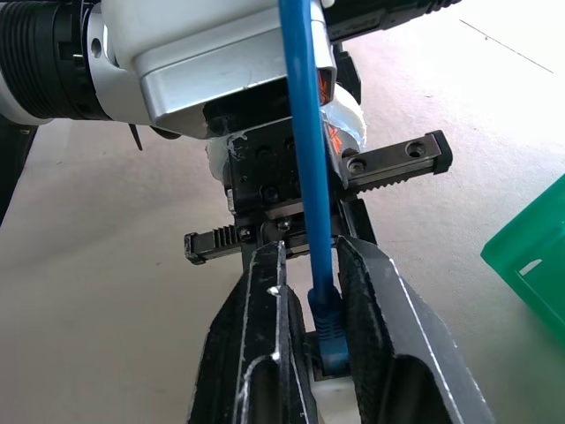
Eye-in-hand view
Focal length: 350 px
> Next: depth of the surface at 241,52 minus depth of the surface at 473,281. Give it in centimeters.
-8.9 centimetres
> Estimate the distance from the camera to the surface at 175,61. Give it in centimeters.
7.6 centimetres
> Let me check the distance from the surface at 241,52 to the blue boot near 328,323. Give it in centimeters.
6.7 centimetres
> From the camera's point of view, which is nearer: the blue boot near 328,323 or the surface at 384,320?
the surface at 384,320
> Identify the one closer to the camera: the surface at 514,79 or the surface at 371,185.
the surface at 371,185
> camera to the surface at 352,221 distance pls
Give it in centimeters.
12.6 centimetres
